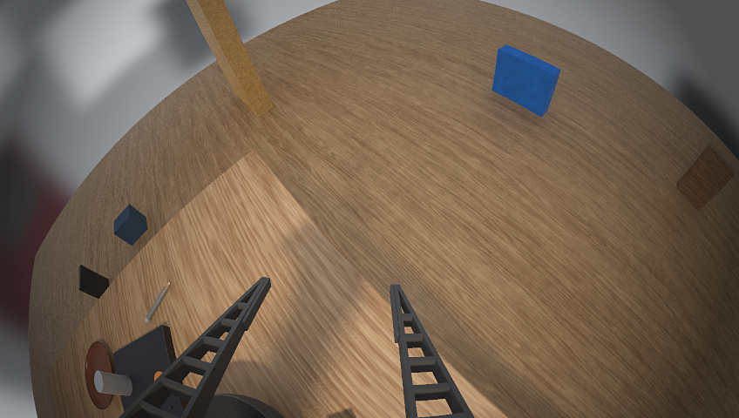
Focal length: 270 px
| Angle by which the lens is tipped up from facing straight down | 33 deg |
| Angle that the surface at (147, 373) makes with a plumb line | 90 deg |
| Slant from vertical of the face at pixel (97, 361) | 90 deg |
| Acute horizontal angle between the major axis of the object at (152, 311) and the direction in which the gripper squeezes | 60 deg |
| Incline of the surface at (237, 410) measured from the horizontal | 50 deg |
